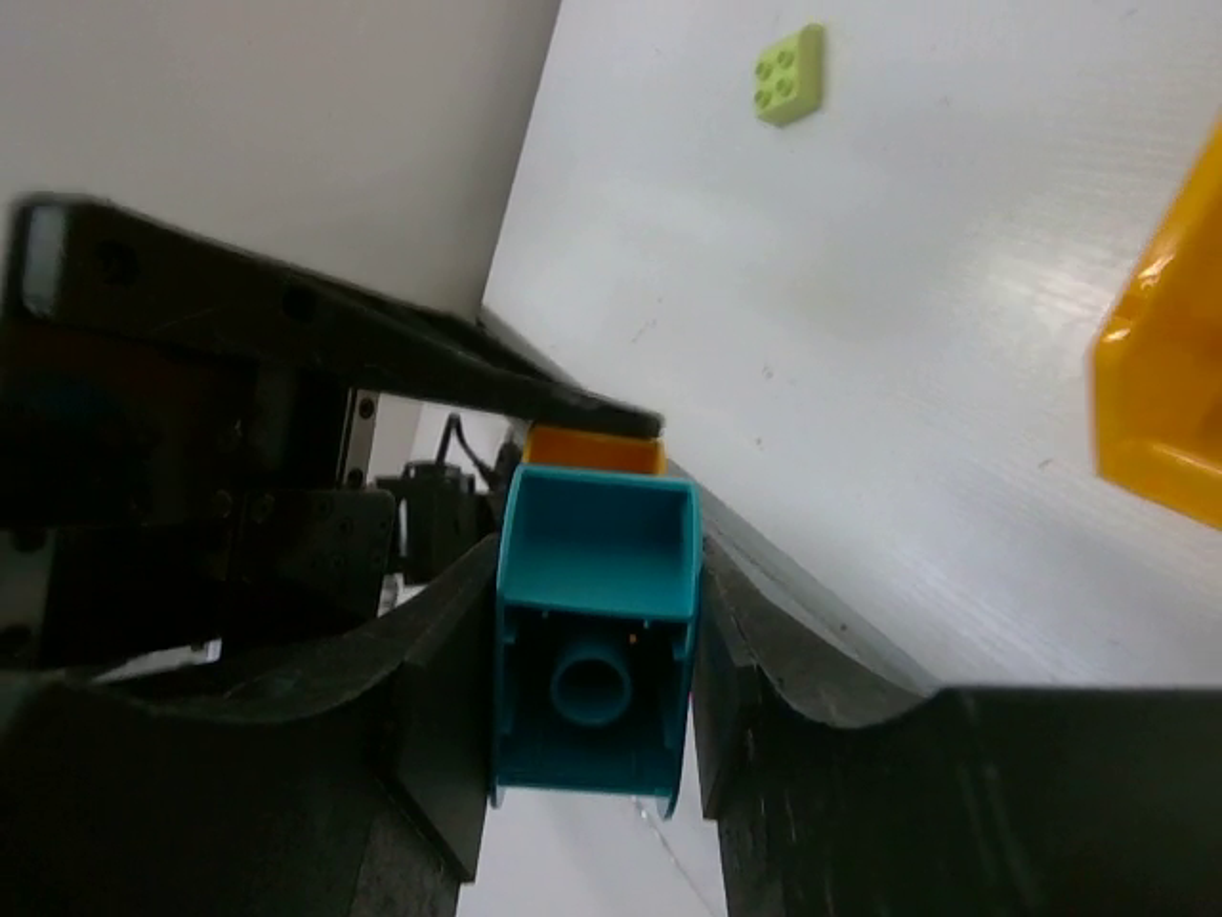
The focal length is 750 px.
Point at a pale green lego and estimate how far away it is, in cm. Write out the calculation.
Position in the image: (787, 67)
Edge pixels: (755, 73), (821, 75)
Apparent span = sqrt((821 - 755)^2 + (75 - 73)^2) = 66 px
Actual span ≈ 3.7 cm
Depth = focal length * actual span / apparent span = 750 * 3.7 / 66 = 42.0 cm
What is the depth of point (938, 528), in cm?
34.4
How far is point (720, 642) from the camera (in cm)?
9.1
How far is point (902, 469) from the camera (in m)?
0.360
